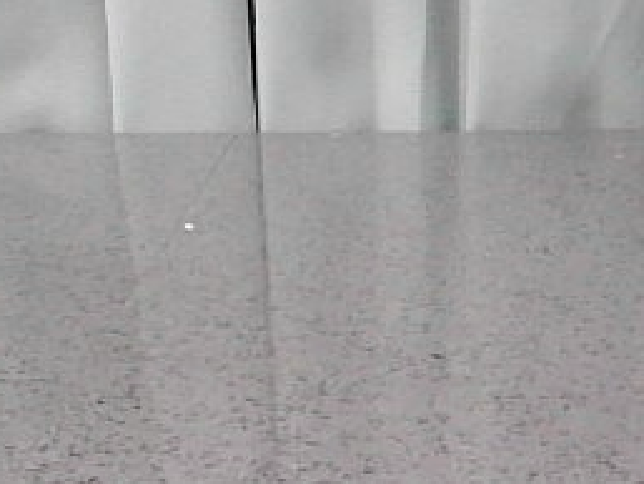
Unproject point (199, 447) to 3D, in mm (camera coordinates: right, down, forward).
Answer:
(-37, 62, 372)

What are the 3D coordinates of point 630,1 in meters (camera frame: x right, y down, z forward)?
(0.179, -0.139, 0.729)

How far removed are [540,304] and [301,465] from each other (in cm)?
15.6

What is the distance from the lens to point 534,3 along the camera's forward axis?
2.404 feet

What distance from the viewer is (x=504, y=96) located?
2.476ft

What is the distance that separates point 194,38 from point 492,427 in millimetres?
441

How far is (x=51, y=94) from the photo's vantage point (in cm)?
78.3

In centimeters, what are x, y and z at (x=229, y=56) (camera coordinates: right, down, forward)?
(-5.6, -11.1, 76.2)

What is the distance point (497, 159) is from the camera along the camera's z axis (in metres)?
0.70

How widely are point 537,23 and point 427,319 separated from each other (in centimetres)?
32.3

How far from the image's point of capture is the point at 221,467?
0.36 meters

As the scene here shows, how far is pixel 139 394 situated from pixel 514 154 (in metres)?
0.36

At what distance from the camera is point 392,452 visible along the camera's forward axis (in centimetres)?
36.6

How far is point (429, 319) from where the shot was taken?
46.9 centimetres

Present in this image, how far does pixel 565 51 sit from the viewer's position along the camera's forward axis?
2.433ft

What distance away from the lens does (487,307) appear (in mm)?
481
